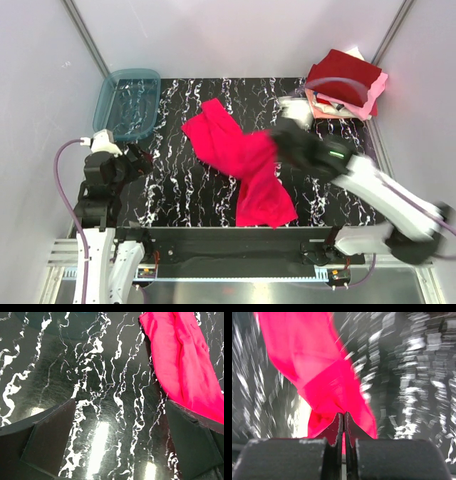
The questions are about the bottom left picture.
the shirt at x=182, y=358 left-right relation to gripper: Right.
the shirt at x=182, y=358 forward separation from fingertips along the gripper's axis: 25.0 cm.
